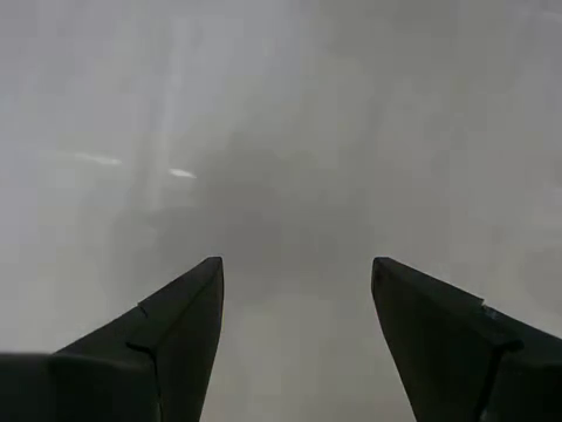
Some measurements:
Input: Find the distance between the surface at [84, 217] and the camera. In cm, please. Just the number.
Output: 13.3
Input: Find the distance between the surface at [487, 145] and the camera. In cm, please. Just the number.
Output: 15.2
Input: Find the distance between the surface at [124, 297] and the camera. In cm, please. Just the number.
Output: 13.7
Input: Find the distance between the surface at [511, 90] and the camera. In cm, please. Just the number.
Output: 15.1
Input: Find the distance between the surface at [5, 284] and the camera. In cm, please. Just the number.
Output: 13.1
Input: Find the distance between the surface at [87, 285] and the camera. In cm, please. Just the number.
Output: 13.5
